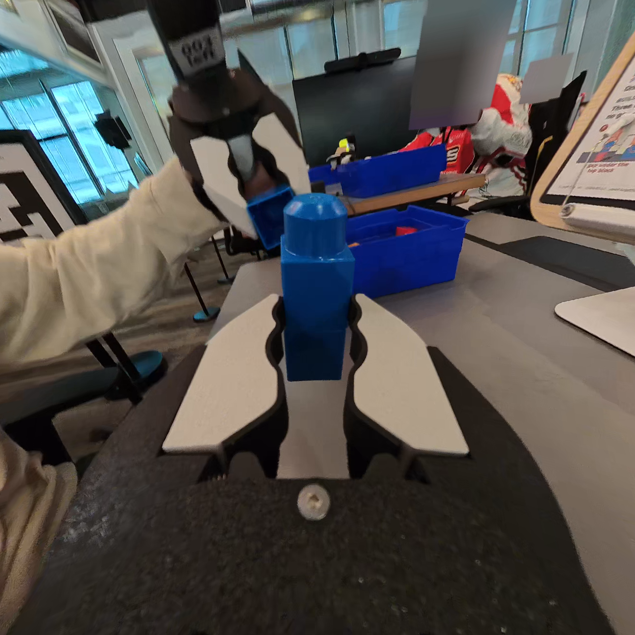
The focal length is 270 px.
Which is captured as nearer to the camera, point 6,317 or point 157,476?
point 157,476

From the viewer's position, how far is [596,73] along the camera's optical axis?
3943 millimetres

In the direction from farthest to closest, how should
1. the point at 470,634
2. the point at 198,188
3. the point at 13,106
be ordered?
the point at 13,106 > the point at 198,188 > the point at 470,634

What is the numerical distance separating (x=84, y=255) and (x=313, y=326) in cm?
35.6

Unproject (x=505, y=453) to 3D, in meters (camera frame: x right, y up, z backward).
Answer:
(0.043, -0.031, -0.061)

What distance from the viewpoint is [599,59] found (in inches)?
153.83

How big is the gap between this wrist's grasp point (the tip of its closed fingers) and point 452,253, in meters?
0.379

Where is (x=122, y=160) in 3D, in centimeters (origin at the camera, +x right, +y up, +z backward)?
(-288.2, 231.9, -394.5)

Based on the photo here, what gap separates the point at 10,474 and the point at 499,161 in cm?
163.6

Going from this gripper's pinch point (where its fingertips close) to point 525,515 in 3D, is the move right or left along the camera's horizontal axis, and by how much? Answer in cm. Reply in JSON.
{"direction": "right", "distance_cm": 4.1}

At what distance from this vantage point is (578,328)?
310 millimetres

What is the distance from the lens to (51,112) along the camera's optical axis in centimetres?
356.3

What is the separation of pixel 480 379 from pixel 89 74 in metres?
5.098

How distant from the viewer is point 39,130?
3621 mm

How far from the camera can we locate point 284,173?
202 millimetres

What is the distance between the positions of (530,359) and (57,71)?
18.055ft

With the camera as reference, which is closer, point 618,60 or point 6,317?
point 618,60

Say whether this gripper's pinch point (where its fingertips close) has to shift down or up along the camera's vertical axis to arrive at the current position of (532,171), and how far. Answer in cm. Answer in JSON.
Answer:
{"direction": "up", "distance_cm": 62.2}

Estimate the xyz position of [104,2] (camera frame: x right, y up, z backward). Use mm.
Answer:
(-2522, 3733, -3157)

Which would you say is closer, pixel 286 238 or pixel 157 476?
pixel 157 476

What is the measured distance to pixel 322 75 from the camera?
10.368ft

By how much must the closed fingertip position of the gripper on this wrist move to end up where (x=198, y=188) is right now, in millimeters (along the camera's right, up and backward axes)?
(-101, 101, -85)

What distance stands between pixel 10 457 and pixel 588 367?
682 millimetres

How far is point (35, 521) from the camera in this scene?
1.066 feet

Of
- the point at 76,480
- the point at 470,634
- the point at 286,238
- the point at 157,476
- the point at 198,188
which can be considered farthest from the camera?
the point at 76,480

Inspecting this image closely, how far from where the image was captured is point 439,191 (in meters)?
0.790

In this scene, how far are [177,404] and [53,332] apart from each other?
421 millimetres
